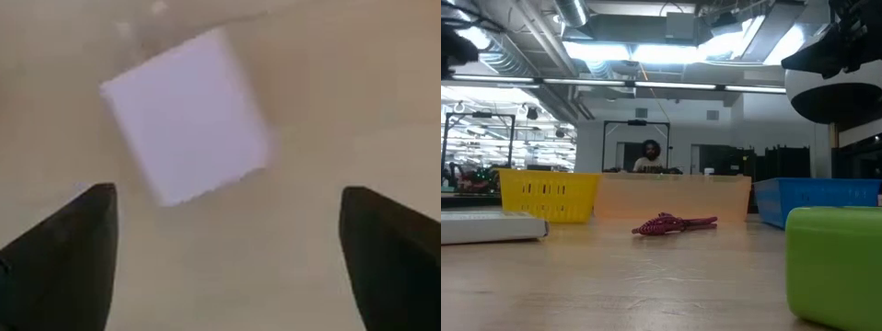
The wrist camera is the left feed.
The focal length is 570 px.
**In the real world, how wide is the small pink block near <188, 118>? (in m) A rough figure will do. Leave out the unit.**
0.04

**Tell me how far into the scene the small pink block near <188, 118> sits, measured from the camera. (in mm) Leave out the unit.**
172

